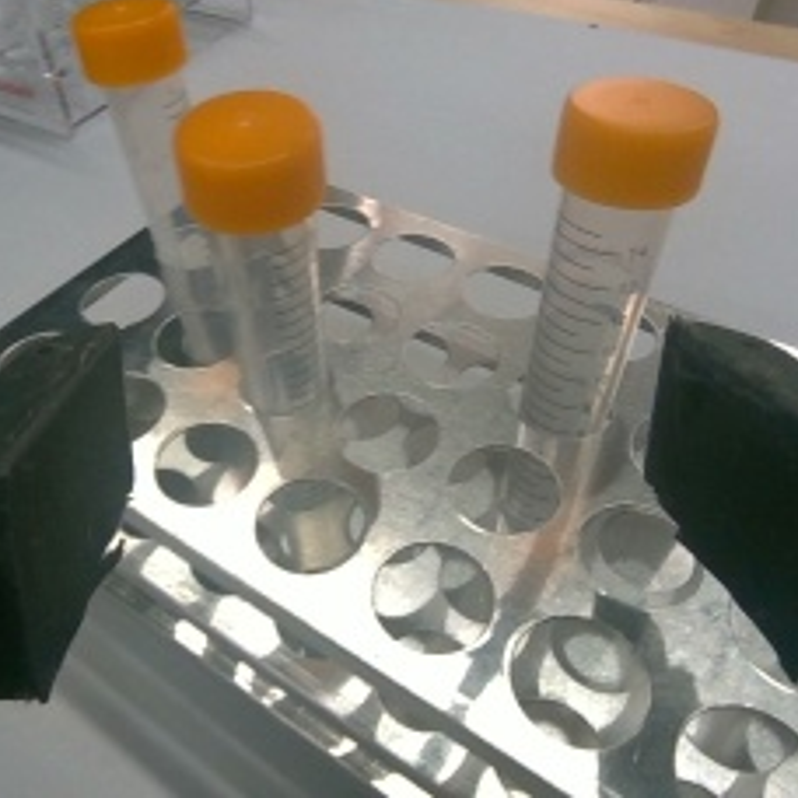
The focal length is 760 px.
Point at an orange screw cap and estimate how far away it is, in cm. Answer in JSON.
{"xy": [127, 26], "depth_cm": 14.0}
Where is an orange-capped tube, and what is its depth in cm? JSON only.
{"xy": [638, 127], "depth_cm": 9.9}
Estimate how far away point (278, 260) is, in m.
0.114
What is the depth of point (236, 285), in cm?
11.8
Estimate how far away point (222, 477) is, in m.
0.135
